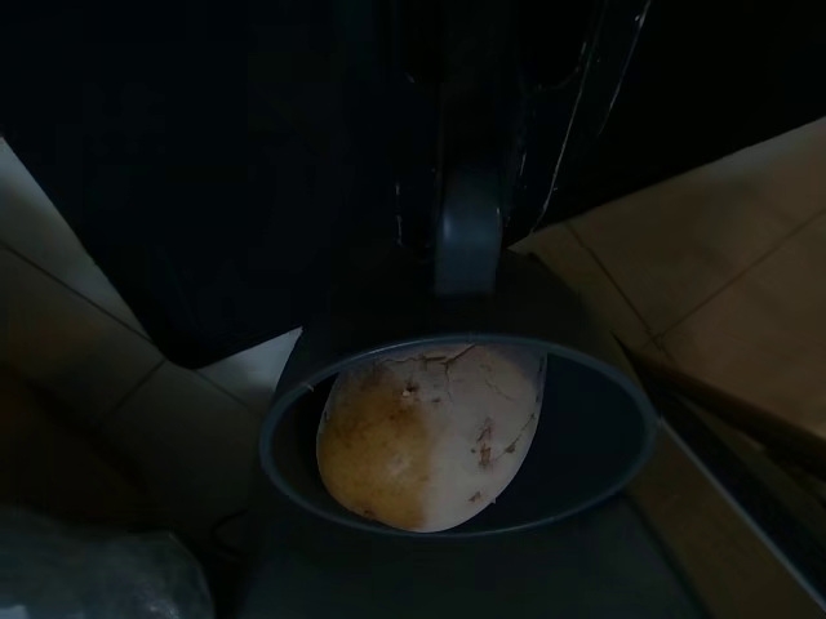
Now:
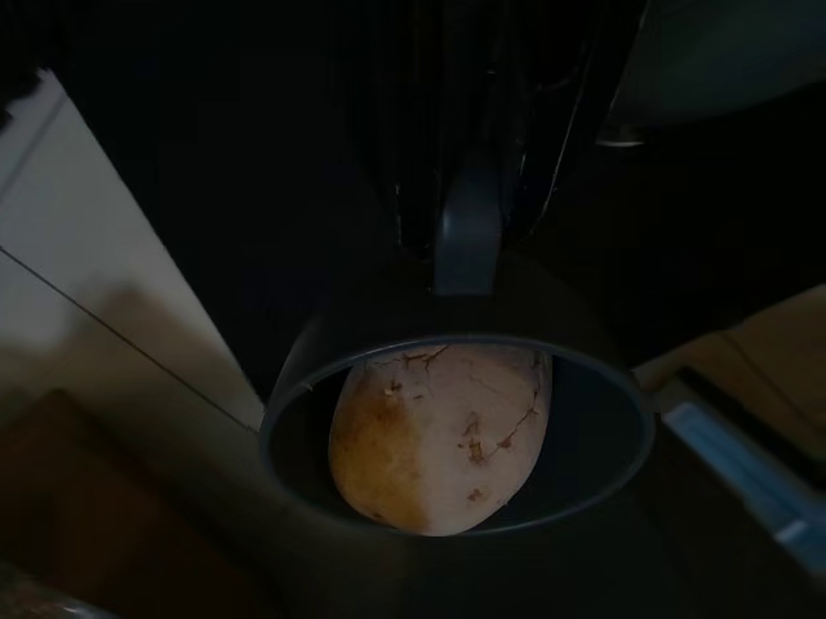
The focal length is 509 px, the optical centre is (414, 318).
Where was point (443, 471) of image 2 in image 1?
moved
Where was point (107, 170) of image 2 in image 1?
out of view
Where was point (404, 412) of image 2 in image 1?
moved
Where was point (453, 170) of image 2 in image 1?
on the gripper
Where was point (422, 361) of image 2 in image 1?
moved
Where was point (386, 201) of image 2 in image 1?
on the gripper
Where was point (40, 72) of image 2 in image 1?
out of view
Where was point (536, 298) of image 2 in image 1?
on the gripper
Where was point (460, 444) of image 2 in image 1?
moved
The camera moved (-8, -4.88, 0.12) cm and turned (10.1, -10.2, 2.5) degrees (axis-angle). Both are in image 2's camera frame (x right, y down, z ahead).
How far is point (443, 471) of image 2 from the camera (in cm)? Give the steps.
In image 1: it moved, so can't triangulate
Depth ≈ 11.2 cm
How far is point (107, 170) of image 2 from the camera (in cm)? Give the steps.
In image 1: out of view, so can't triangulate
Depth ≈ 63.3 cm
